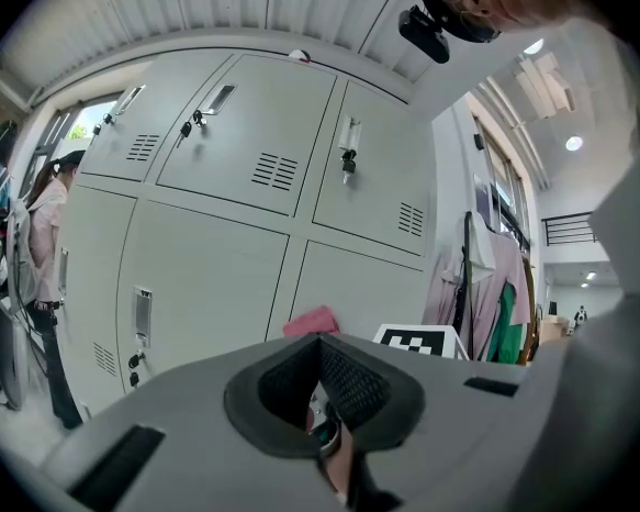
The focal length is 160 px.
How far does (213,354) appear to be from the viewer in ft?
0.732

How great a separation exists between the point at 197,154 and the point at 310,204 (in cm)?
22.7

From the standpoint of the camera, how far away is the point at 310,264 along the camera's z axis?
10.66 inches

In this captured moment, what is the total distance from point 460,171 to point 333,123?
4.958 ft

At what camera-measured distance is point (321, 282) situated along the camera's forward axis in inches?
10.80

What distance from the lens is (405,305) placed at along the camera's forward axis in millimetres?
320

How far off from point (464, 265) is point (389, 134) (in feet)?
2.513

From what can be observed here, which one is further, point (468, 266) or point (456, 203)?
point (456, 203)

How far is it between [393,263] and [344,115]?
33.8 cm

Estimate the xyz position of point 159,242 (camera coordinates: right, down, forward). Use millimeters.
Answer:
(-262, -21, 205)

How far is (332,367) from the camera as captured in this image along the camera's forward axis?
0.090 meters

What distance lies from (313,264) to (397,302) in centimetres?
19.3

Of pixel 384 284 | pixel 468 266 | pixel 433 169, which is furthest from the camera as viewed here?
pixel 468 266

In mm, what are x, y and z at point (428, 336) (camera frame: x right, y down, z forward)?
(85, 63, 110)

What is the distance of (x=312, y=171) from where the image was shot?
277 millimetres

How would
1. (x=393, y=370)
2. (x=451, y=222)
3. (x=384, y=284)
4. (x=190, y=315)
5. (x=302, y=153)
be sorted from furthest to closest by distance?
(x=451, y=222) > (x=384, y=284) > (x=302, y=153) > (x=190, y=315) > (x=393, y=370)

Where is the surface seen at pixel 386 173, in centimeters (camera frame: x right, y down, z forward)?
(14.5, -17.7, 32.0)

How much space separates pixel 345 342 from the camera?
0.316ft

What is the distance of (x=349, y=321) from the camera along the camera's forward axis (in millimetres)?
286

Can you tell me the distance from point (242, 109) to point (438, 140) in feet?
5.081

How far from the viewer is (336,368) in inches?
3.41

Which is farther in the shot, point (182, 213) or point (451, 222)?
point (451, 222)

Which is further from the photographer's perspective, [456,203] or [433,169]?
[456,203]
